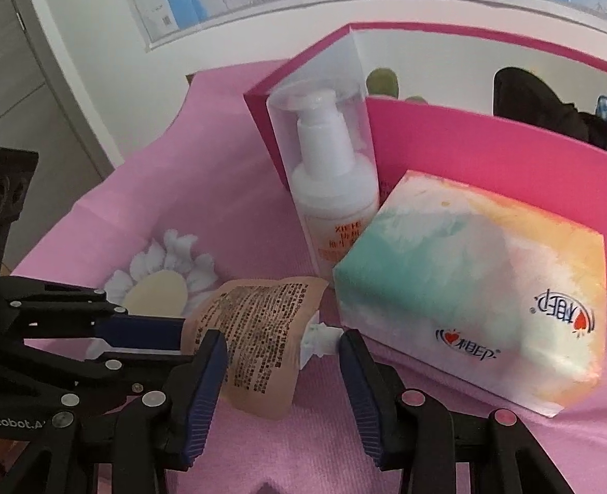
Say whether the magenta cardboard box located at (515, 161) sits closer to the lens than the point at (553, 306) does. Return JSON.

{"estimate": false}

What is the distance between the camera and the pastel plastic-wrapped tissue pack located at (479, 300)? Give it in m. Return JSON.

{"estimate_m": 0.107}

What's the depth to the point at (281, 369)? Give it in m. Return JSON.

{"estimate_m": 0.117}

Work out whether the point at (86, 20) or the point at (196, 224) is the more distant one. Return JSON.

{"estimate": "point at (86, 20)"}

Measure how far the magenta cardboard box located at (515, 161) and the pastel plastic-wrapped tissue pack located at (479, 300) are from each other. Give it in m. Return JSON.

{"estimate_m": 0.074}

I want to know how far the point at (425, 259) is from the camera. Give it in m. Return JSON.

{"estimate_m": 0.124}

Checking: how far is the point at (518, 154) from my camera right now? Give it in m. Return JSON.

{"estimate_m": 0.123}

